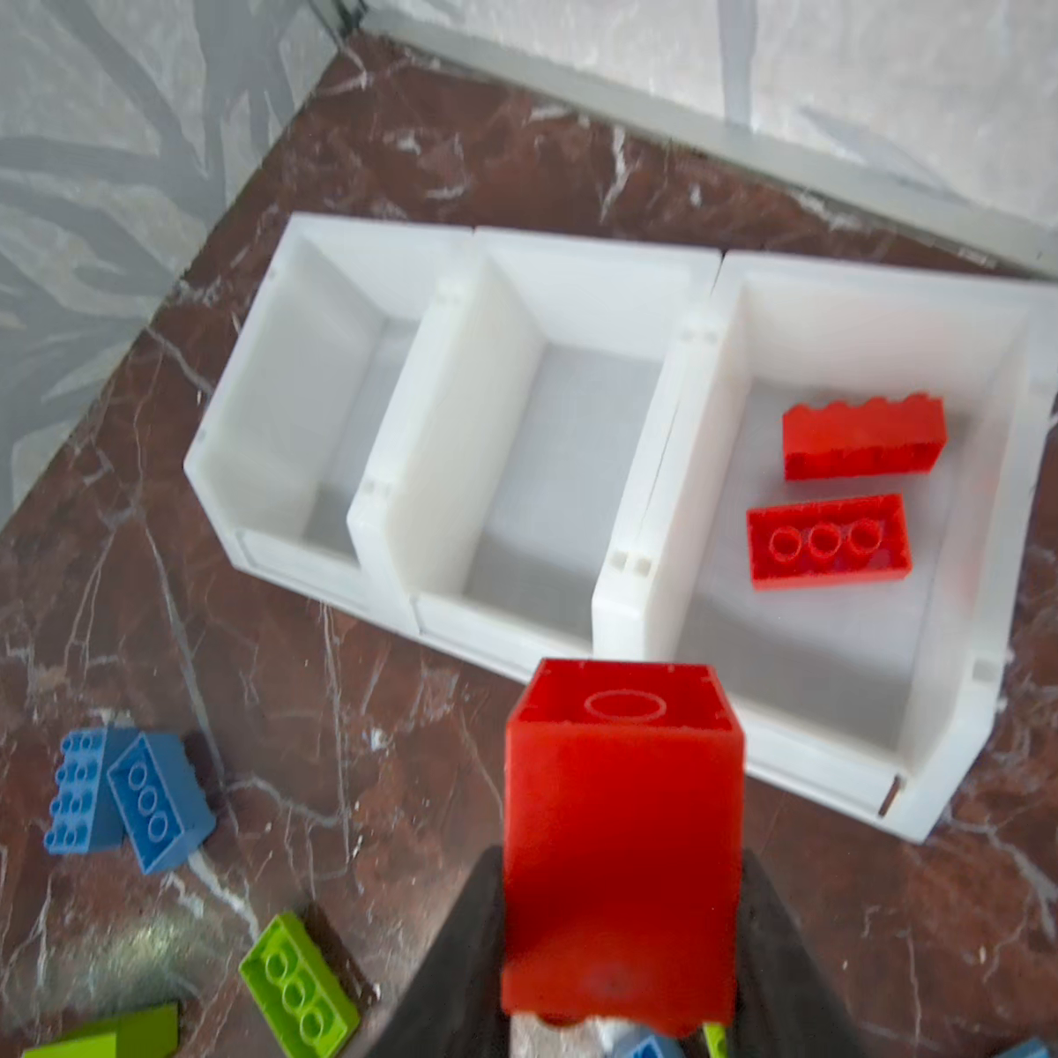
The red lego at 624,740 is the target. Does the green lego at 307,1008 need to go farther from the camera or closer to it to reach it? Answer with one word.
Closer
Imagine sliding the red lego at 624,740 to where the blue brick at 153,784 is: how far left/right, up/down and forward/back does it go, by the camera's axes? In mm, please.
258 mm to the left; 107 mm down; 256 mm forward
Taking the green lego at 307,1008 as the fixed target, in which direction, right or left, must the red lego at 624,740 travel within the frame?
Left
Quick one: in the image, is the blue brick at 153,784 down or up from the green lego at 307,1008?
Up
